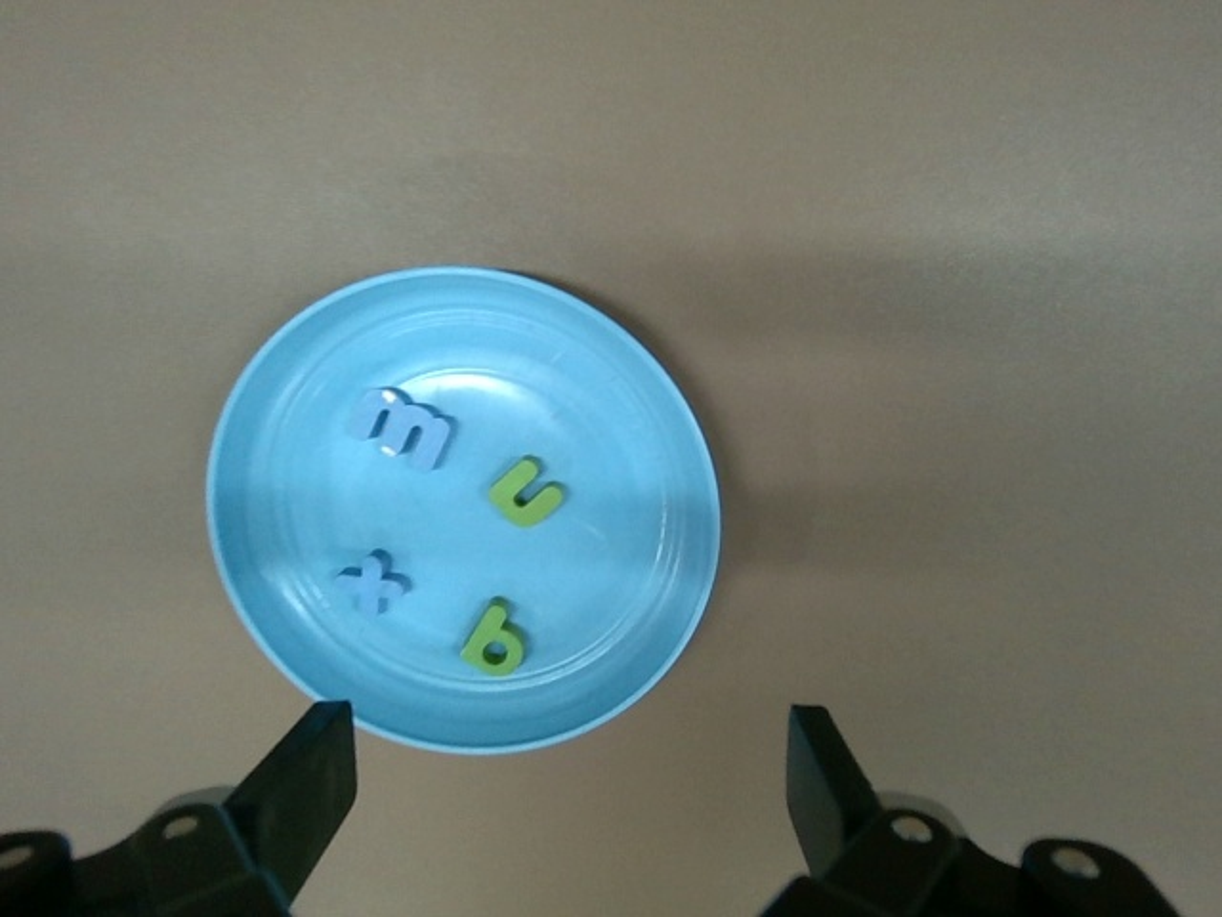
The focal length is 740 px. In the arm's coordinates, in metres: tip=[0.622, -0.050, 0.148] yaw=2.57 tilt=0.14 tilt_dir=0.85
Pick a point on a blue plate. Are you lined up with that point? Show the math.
Blue plate: at (464, 516)
Going straight down, the gripper lands at: (599, 535)
Gap right in the picture ≈ -0.056 m
Gap up in the picture ≈ 0.009 m
Picture right, in the arm's axes = (cos(yaw), sin(yaw)) = (cos(2.57), sin(2.57)) = (-0.841, 0.541)
Picture up, in the arm's axes = (-sin(yaw), cos(yaw)) = (-0.541, -0.841)
Move = gap right × picture right + gap up × picture up = -0.056 × (-0.841, 0.541) + 0.009 × (-0.541, -0.841) = (0.042, -0.038) m
Goal = tip + move = (0.622, -0.050) + (0.042, -0.038) = (0.664, -0.088) m
Length of the move = √(0.042² + (-0.038)²) = 0.057 m
Lined up (within 0.02 m)? 0.057 ≥ 0.02, so no
